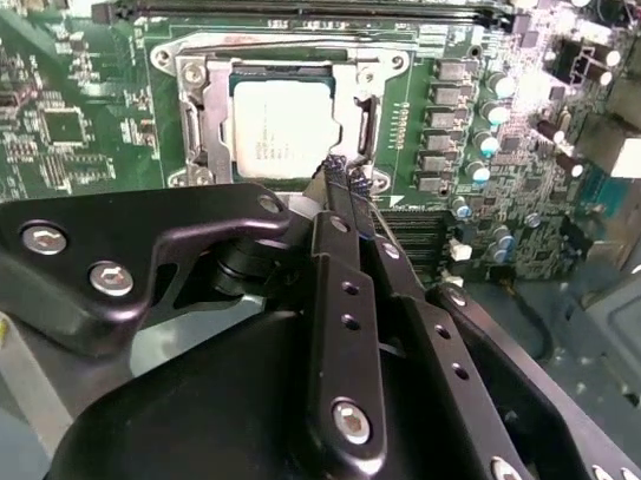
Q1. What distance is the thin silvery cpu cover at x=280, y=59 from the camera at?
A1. 18.1 centimeters

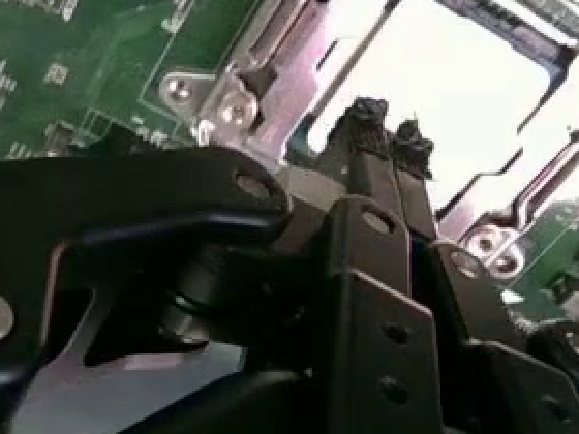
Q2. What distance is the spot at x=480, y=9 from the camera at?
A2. 16.8 centimeters

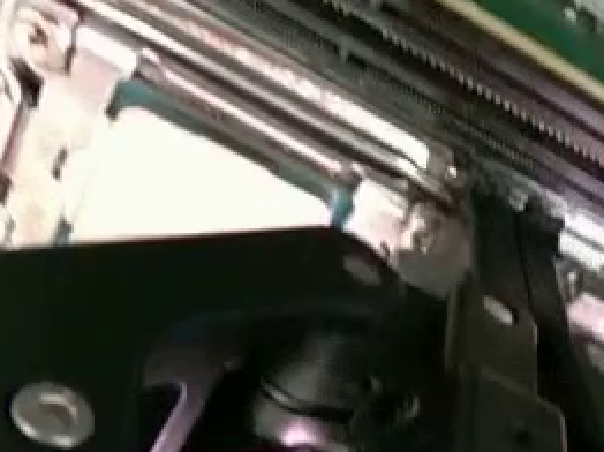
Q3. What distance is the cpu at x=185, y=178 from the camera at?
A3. 15.9 centimeters

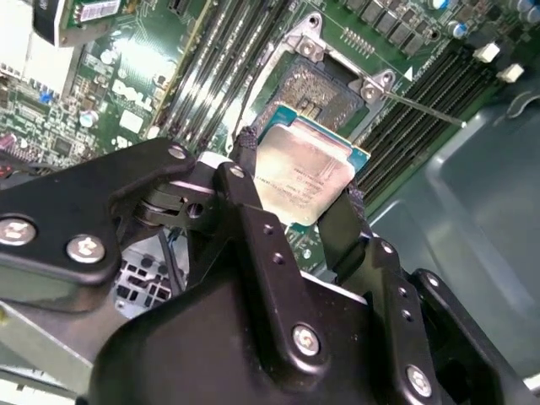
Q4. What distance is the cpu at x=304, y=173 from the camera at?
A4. 14.4 centimeters

